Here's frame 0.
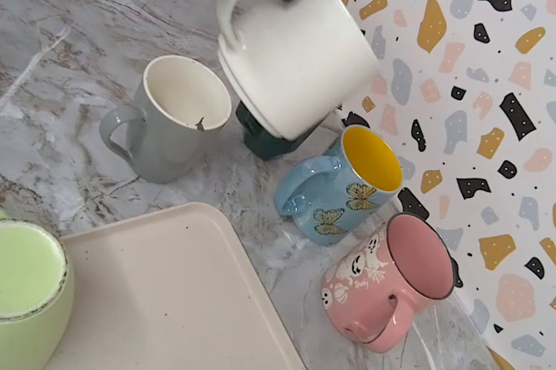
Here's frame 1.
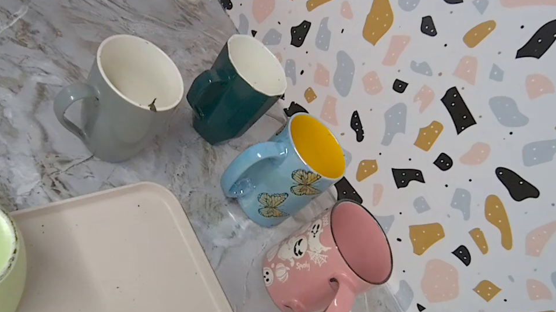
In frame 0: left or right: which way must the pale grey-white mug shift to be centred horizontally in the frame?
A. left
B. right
B.
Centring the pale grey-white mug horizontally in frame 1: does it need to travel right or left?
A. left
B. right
B.
